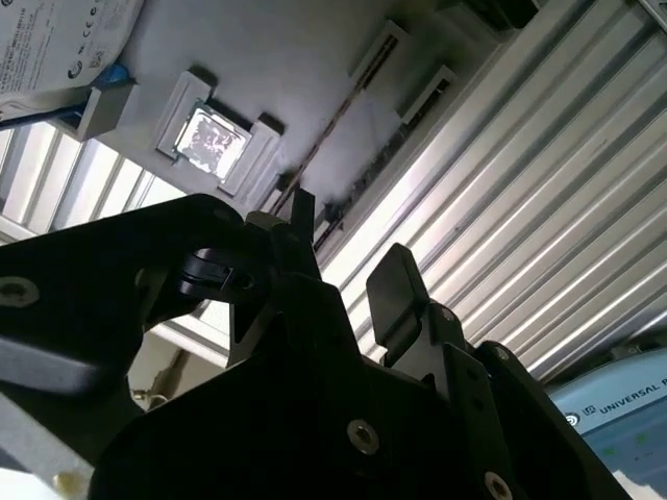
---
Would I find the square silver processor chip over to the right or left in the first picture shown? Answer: Left.
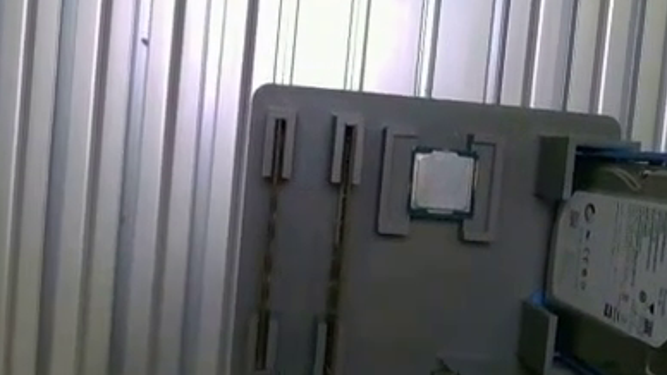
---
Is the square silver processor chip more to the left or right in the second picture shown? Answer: Right.
